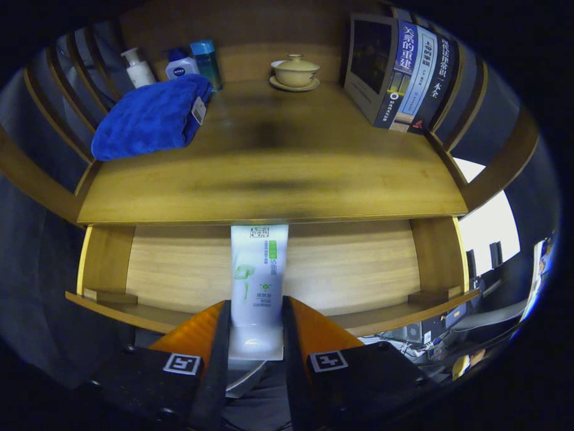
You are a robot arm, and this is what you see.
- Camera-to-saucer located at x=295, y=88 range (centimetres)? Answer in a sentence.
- It's about 31.5 cm away.
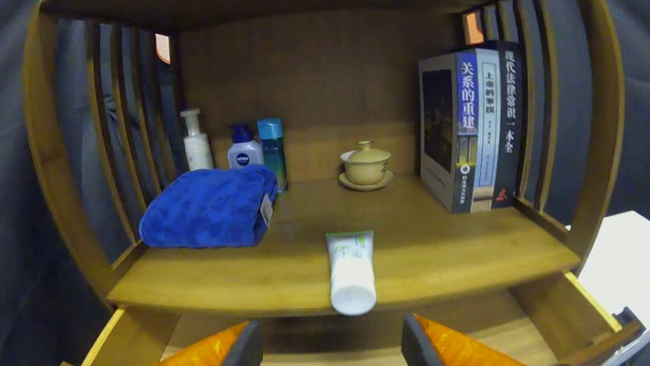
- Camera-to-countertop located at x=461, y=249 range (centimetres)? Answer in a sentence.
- It's about 31.2 cm away.
